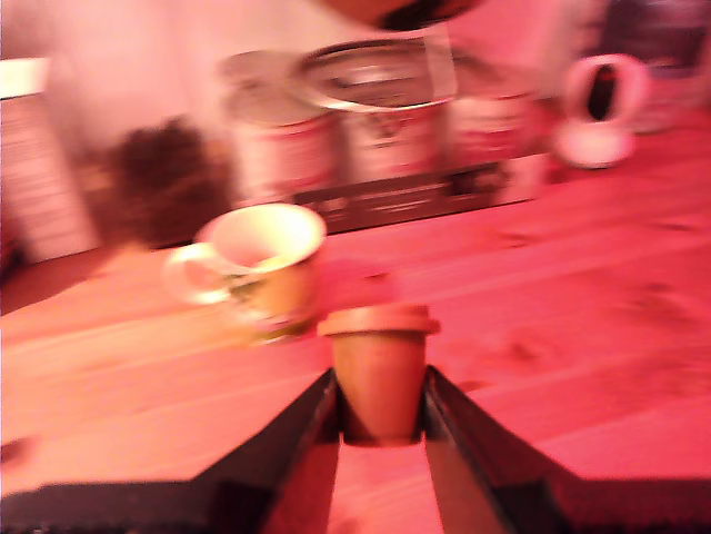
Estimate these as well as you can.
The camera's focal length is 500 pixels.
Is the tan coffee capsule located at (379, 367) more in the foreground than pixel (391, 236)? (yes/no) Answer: yes
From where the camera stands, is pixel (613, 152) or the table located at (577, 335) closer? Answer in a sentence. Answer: Checking pixel (613, 152) against the table located at (577, 335), the one with less depth is the table located at (577, 335).
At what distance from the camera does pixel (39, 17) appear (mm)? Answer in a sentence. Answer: The estimated depth of pixel (39, 17) from the camera is 465mm.
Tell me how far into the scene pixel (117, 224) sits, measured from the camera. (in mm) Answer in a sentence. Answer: Pixel (117, 224) appears at a camera distance of 525mm.
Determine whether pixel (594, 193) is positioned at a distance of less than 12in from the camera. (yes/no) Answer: no
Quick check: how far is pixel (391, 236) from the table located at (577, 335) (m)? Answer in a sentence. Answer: The 3D distance between pixel (391, 236) and the table located at (577, 335) comes to 0.192m.
